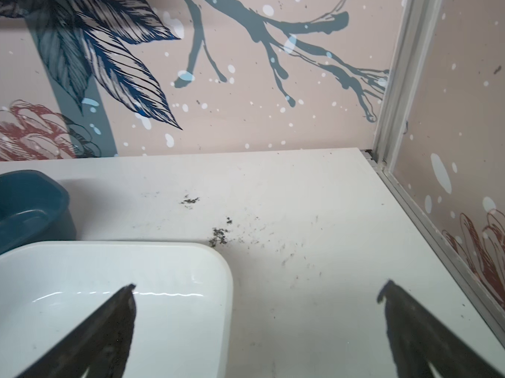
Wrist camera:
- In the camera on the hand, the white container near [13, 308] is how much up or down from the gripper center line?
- I'd say 15.6 cm down.
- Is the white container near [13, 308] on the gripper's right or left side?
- Left, as far as I can tell.
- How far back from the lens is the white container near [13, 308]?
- Around 25.2 cm.
